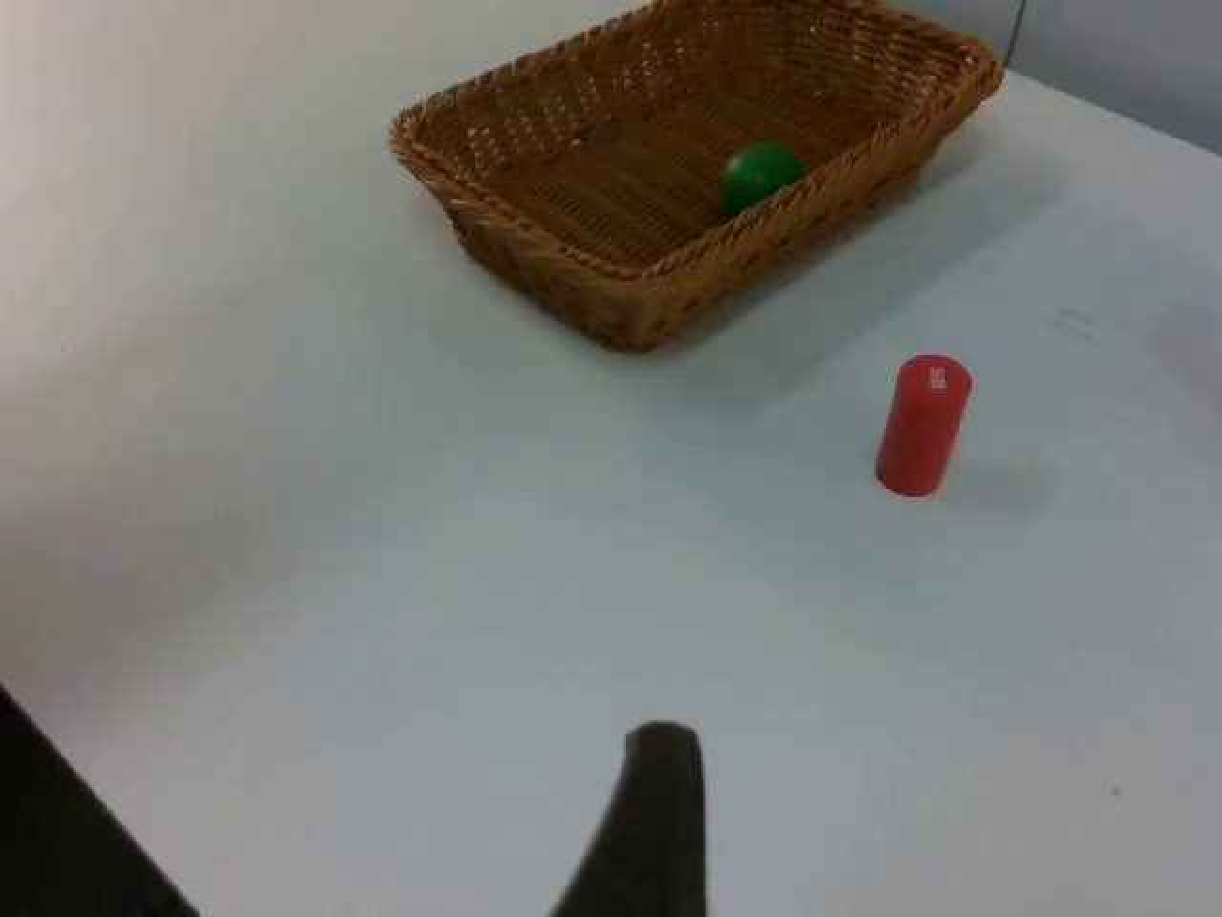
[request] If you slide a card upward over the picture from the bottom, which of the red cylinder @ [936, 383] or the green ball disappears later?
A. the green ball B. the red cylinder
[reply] A.
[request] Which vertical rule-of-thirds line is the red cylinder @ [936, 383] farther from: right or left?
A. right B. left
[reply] B.
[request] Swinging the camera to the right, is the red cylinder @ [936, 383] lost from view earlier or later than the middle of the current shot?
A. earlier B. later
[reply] B.
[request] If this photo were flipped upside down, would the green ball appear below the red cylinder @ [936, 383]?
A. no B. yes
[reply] B.
